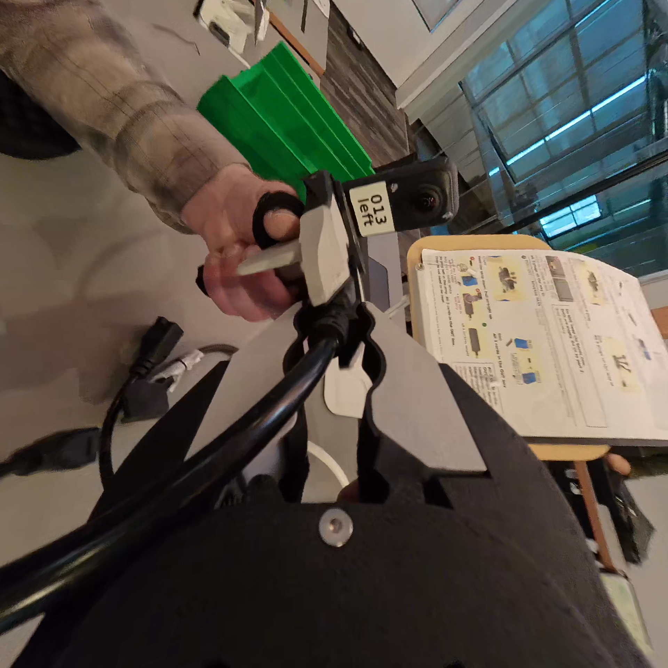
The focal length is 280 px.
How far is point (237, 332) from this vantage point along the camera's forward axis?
386 mm

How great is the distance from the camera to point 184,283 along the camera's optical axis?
1.157 feet

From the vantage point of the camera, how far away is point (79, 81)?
0.686 feet

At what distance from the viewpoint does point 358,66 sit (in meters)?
3.773

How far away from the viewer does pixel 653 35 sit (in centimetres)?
348.7

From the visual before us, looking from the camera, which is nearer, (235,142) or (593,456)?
(593,456)

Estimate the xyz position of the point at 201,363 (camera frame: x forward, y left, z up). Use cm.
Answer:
(34.2, 16.2, -3.6)

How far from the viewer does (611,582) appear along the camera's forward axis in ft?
3.120

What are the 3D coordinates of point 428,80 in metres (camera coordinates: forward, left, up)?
(4.092, -1.379, 3.696)

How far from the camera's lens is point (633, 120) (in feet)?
14.177

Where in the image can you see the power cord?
(275, 394)

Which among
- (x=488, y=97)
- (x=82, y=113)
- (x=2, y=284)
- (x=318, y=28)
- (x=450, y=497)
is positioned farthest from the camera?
(x=488, y=97)

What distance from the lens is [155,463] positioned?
0.208 ft

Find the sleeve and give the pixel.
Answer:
(119, 108)

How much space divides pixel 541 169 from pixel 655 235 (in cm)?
235.8

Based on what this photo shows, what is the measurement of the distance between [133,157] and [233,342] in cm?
21.8

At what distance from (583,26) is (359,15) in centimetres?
301.7

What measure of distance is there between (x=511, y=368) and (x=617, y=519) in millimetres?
1561

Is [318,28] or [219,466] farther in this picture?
[318,28]
